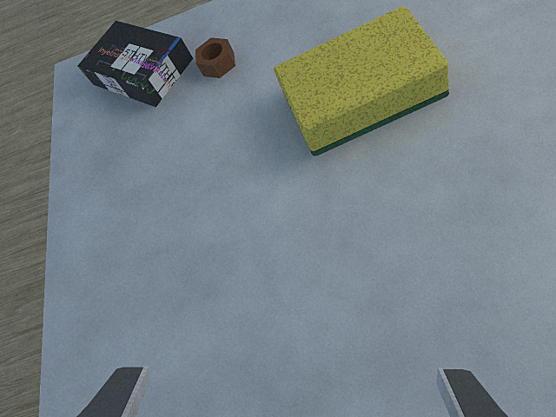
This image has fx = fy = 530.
Measured from the camera, the spot at (21, 308) is 155.7 centimeters away.
The camera sees the nut at (218, 63) at a depth of 47.7 centimeters.
As far as I can tell, the spot at (264, 352) is 35.1 centimeters from the camera.
